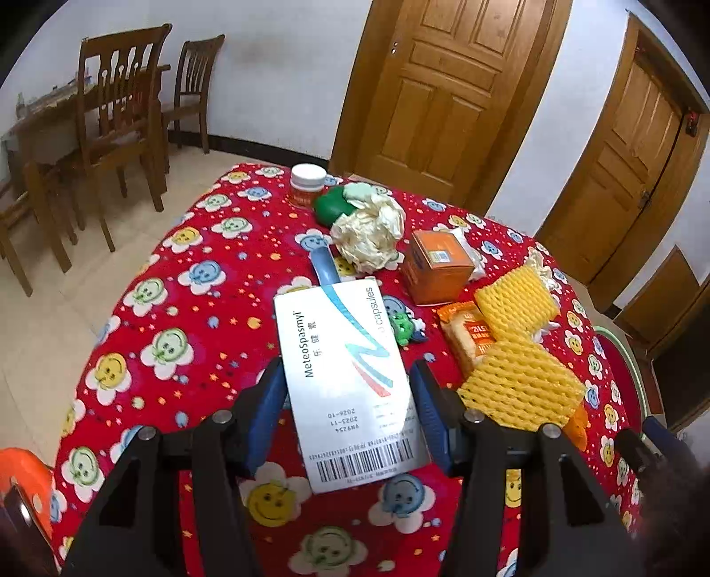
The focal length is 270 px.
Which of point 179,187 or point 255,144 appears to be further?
point 255,144

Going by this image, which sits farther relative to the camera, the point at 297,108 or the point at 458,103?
the point at 297,108

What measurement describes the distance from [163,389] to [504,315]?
0.251 m

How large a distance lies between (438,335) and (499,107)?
63.75 inches

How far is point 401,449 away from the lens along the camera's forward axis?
3.62 inches

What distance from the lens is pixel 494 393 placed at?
0.496 feet

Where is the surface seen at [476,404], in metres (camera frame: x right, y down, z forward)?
(0.080, 0.071, 0.152)

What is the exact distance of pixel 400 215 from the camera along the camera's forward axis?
0.224 metres

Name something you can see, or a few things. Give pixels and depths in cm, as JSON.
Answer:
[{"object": "orange snack packet", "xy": [471, 337], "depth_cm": 19.3}, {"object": "orange carton", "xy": [437, 266], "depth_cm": 20.0}, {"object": "little green toy", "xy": [403, 327], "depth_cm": 19.6}, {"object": "red smiley tablecloth", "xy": [186, 310], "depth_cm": 17.5}, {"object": "white medicine box", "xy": [348, 381], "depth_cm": 10.3}, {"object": "small white-capped jar", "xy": [306, 184], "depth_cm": 27.8}]

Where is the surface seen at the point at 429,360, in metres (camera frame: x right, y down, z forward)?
(0.057, 0.050, 0.193)

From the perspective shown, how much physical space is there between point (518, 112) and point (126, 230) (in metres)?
2.032

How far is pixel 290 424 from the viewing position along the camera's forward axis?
0.144 metres

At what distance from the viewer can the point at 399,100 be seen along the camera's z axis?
4.308 ft

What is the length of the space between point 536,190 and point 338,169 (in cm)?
118.8

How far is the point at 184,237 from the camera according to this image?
22.4 centimetres

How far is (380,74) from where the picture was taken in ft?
4.004

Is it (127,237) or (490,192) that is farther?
(490,192)

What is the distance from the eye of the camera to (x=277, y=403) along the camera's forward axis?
0.311 feet
